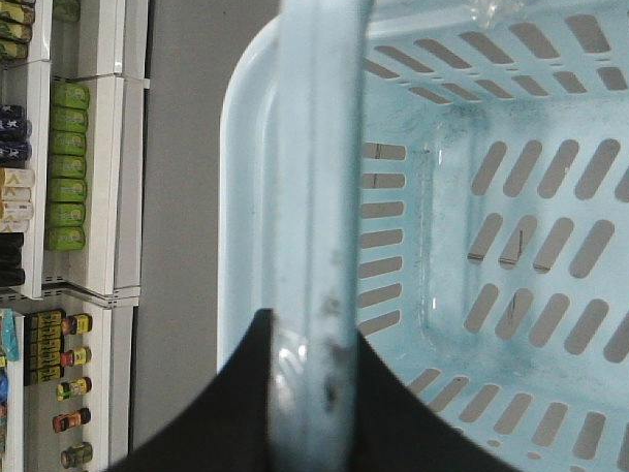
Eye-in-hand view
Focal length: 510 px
Let me know the depth of the point at (45, 390). Use feet.
~7.4 feet
Where along the depth axis is the point at (575, 219), counting from the camera? Use feet.
~0.9 feet
Report the depth value at the point at (167, 179). Use feet.
~6.7 feet
Please estimate how far the point at (164, 148) lies from the point at (45, 390). Use feet.
~3.9 feet
Camera-to-point at (164, 148) range? Use feet.
~6.7 feet
How far away from the viewer does the point at (291, 196) sit? Use feet.
~0.3 feet
